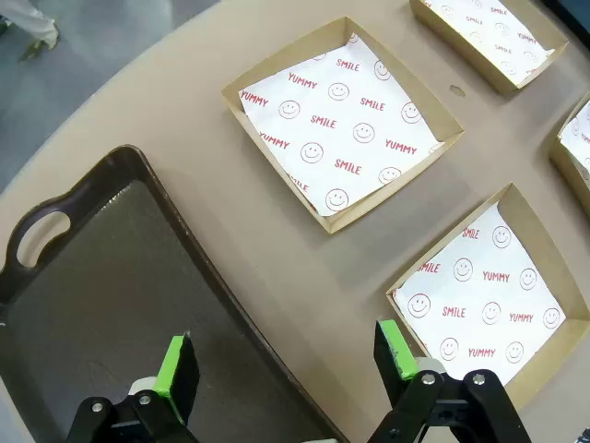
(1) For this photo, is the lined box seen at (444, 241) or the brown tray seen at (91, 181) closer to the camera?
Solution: the lined box
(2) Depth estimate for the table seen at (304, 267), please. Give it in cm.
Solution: 25.1 cm
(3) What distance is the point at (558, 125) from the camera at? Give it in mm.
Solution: 253 mm
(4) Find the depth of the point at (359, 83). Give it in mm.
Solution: 256 mm
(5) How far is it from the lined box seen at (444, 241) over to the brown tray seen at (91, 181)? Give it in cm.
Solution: 29.5 cm
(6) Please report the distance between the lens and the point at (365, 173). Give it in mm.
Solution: 256 mm
